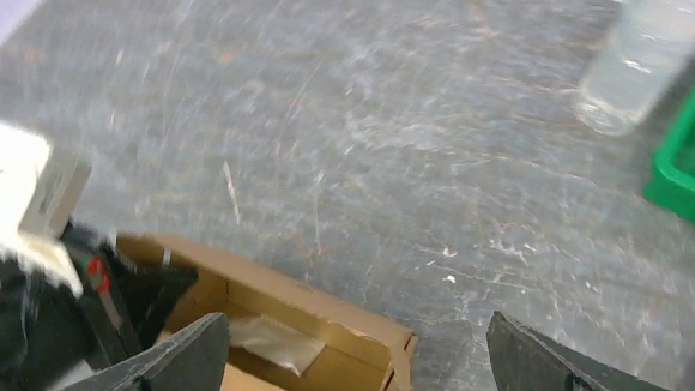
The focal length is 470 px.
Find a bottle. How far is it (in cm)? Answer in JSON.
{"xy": [670, 13], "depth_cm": 32.3}
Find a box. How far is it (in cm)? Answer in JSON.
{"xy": [361, 367], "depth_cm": 39.9}
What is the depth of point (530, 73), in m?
0.471
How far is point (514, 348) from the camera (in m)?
0.125
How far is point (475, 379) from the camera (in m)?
0.393
